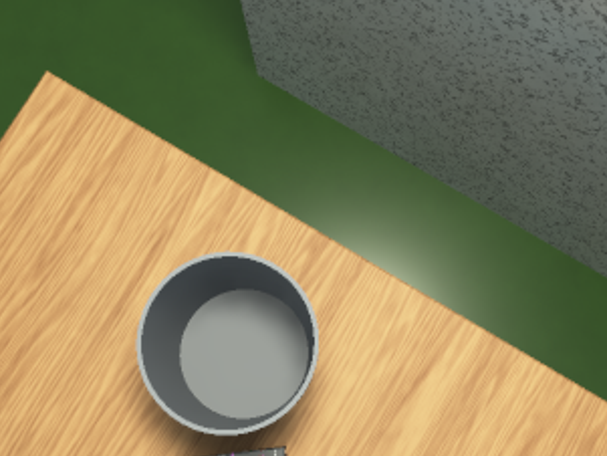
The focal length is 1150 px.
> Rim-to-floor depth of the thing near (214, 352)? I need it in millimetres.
157 mm
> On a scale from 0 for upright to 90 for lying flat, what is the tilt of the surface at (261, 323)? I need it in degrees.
90°
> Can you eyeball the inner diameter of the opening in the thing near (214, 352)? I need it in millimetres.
133 mm
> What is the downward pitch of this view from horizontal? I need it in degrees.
81°
